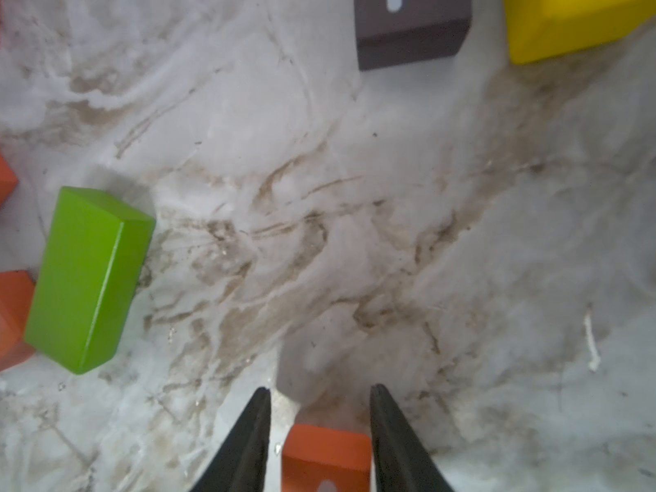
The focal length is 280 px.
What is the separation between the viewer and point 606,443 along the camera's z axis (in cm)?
8.7

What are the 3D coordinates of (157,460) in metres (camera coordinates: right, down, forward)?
(-0.073, 0.085, 0.116)

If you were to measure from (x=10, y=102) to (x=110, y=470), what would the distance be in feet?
0.51

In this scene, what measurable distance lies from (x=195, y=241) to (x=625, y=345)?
0.469 feet

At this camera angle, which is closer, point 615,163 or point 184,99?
point 615,163

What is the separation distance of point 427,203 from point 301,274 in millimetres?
48

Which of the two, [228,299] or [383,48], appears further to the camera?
[228,299]

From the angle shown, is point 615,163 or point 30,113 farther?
point 30,113

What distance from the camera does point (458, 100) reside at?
86 millimetres

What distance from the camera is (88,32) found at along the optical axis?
0.11m

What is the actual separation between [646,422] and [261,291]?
0.409ft

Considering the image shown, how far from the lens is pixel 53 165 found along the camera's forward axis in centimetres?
11.3

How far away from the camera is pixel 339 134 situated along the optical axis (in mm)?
93

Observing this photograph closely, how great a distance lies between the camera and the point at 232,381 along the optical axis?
4.21 inches

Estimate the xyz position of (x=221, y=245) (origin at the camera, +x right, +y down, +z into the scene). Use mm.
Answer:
(-40, 0, 103)

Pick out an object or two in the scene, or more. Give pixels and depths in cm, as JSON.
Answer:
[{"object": "orange-red cube", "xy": [326, 456], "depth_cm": 8.1}]

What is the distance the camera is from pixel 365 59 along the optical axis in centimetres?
8.4

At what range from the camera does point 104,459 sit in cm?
12.1
